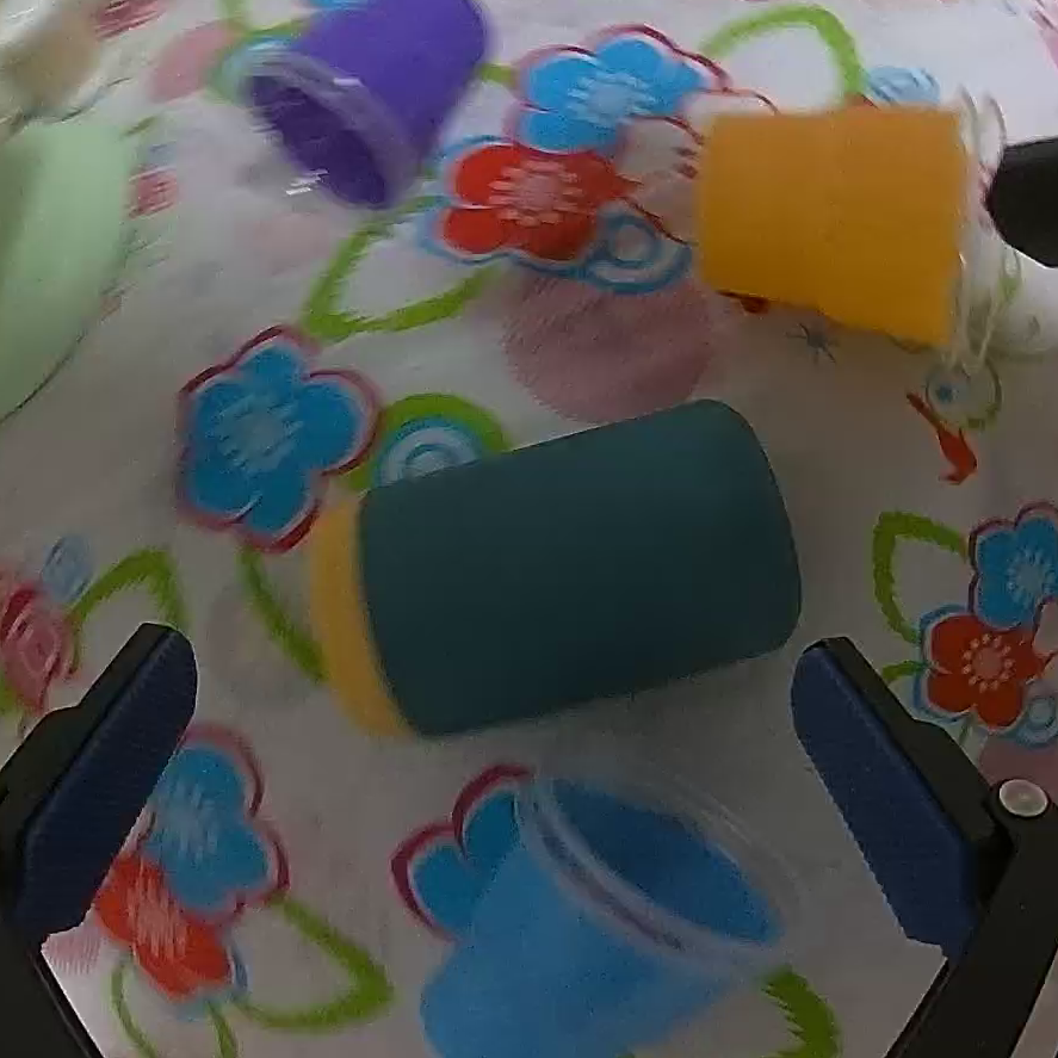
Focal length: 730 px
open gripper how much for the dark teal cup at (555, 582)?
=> 6.4 cm.
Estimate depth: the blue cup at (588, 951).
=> 11.9 cm.
